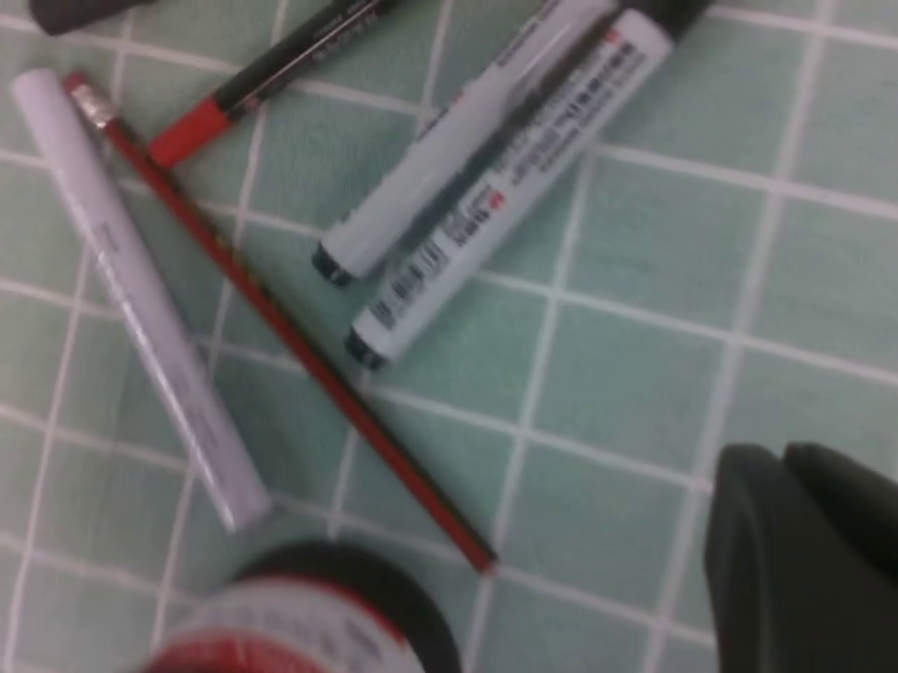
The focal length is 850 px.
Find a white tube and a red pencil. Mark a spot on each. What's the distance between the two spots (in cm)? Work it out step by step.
White tube: at (101, 218), depth ≈ 24.9 cm
Red pencil: at (94, 105), depth ≈ 25.5 cm
Gap across the image ≈ 3.5 cm
Depth gap = 25.5 − 24.9 = 0.6 cm
Distance = √(gap across the image² + depth gap²) = √(3.5² + 0.6²) = 3.6 cm
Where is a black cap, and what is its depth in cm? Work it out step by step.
Location: (326, 265)
Edge pixels: (314, 253), (347, 286)
Apparent span = √((347 − 314)² + (286 − 253)²) = 47 px
Actual span ≈ 1.3 cm
Distance = focal length × actual span ÷ apparent span = 850 × 1.3 ÷ 47 = 23.5 cm
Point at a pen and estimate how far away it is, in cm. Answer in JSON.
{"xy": [300, 52], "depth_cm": 23.7}
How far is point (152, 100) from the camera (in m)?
0.257
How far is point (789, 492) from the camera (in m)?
0.096
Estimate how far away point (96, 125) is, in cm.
25.8
